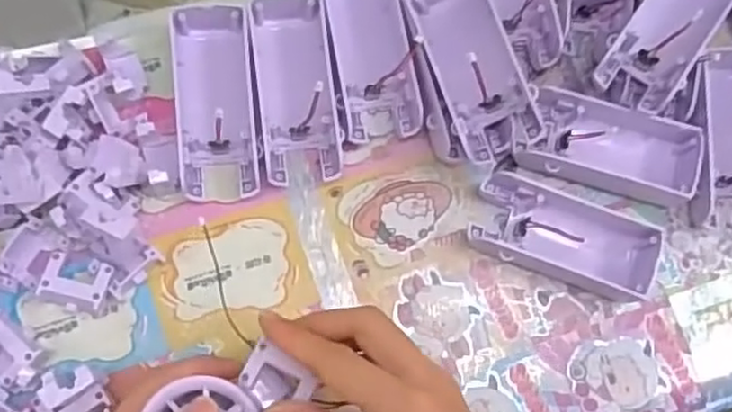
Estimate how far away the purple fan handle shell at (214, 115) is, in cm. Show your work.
Endpoints: (207, 4), (222, 202)
Real size ~ 11.5 cm
Apparent size = sqrt((222 - 207)**2 + (202 - 4)**2) = 199 px
Focal length ~ 700 px
Depth = focal length * real size / apparent size = 700 * 11.5 / 199 = 40.5 cm
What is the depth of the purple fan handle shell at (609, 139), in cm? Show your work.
Endpoints: (520, 149), (693, 197)
Real size ~ 10.8 cm
Apparent size = sqrt((693 - 520)**2 + (197 - 149)**2) = 180 px
Depth = focal length * real size / apparent size = 700 * 10.8 / 180 = 42.0 cm
